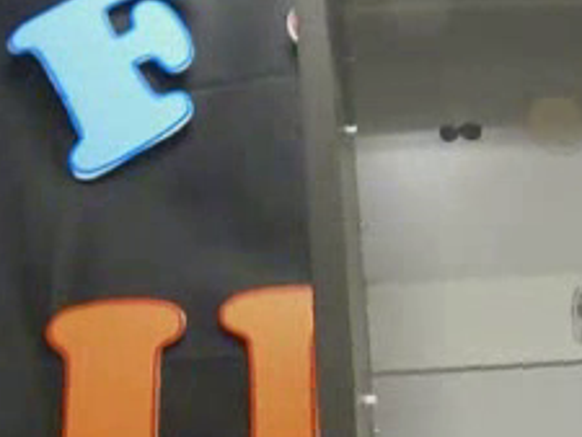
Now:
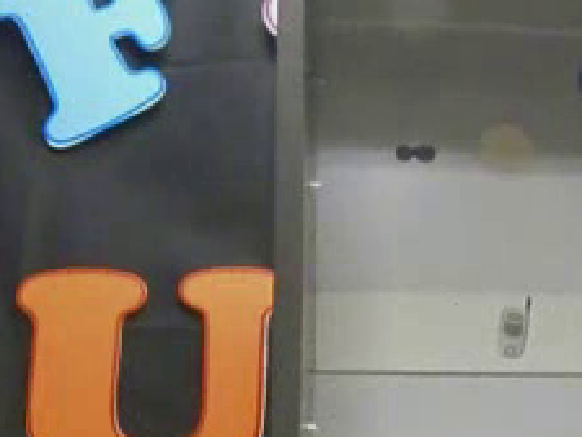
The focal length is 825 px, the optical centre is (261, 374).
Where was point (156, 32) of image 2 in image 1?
[180, 54]
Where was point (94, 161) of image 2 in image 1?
[122, 190]
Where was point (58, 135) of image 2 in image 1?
[84, 166]
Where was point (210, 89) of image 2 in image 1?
[240, 107]
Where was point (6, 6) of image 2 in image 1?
[24, 39]
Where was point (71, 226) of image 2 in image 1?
[101, 258]
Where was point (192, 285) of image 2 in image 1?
[233, 310]
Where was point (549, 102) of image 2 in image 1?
out of view
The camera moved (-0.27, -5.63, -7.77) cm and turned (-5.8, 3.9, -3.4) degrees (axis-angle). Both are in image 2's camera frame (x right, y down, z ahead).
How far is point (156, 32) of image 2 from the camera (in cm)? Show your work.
Same point in image 1: (180, 54)
Lens distortion: too large to triangulate
Depth by eye ≈ 98.6 cm
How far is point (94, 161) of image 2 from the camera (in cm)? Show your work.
Same point in image 1: (122, 190)
Lens distortion: too large to triangulate
Depth by eye ≈ 97.0 cm
